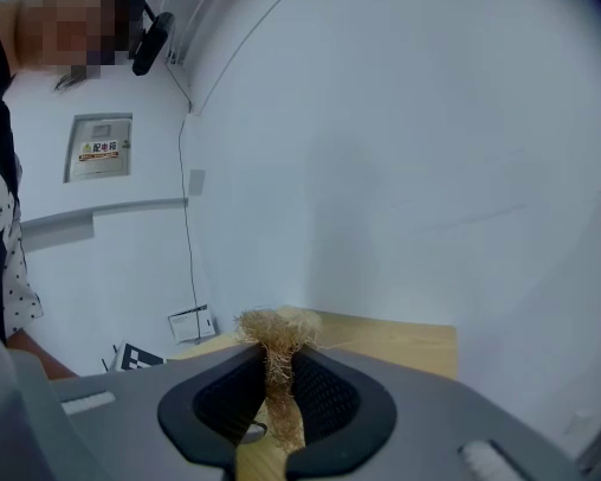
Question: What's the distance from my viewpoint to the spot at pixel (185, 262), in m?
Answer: 1.083 meters

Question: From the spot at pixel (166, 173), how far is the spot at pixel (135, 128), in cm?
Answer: 47.2 centimeters

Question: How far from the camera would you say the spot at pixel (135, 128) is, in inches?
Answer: 35.0 inches

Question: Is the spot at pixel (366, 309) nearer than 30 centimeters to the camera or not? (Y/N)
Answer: N

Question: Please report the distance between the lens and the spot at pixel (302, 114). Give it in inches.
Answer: 21.4 inches

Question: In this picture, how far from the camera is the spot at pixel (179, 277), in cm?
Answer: 104.2 centimeters

